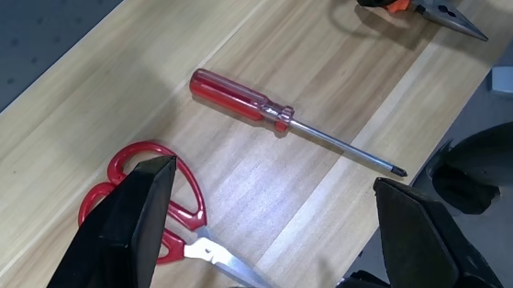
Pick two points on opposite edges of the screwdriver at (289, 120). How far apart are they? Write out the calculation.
Real size ≈ 17.9 cm
Edge pixels: (191, 77), (406, 172)
Apparent size = √((406 − 191)² + (172 − 77)²) = 235 px
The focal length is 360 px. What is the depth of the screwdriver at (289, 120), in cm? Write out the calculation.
Distance from the camera = focal length × real size / apparent size = 360 × 17.9 / 235 = 27.4 cm
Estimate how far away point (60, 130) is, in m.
0.303
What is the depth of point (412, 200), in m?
0.101
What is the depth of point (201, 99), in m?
0.298
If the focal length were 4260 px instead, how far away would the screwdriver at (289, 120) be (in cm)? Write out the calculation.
Distance from the camera = focal length × real size / apparent size = 4260 × 17.9 / 235 = 324.5 cm
